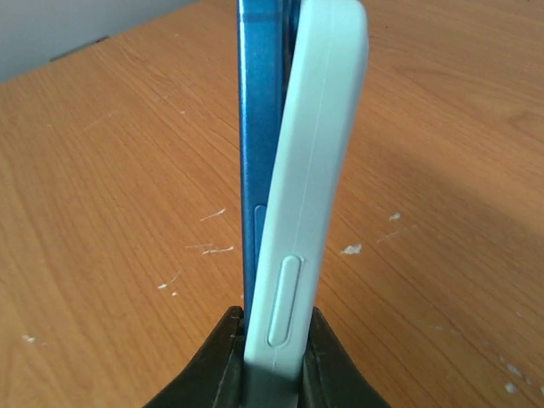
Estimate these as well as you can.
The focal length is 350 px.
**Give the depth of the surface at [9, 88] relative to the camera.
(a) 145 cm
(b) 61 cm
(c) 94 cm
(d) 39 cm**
(d)

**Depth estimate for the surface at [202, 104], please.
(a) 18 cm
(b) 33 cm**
(b)

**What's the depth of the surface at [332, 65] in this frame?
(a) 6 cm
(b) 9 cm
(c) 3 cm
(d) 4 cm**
(a)

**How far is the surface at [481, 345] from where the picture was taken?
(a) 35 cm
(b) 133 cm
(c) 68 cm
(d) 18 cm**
(d)

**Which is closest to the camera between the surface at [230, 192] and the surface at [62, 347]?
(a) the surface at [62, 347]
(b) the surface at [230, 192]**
(a)

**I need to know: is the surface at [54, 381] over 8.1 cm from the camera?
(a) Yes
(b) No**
(a)

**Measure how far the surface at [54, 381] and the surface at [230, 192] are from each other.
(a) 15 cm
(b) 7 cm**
(a)

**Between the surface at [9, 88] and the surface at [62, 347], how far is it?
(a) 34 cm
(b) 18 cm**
(a)

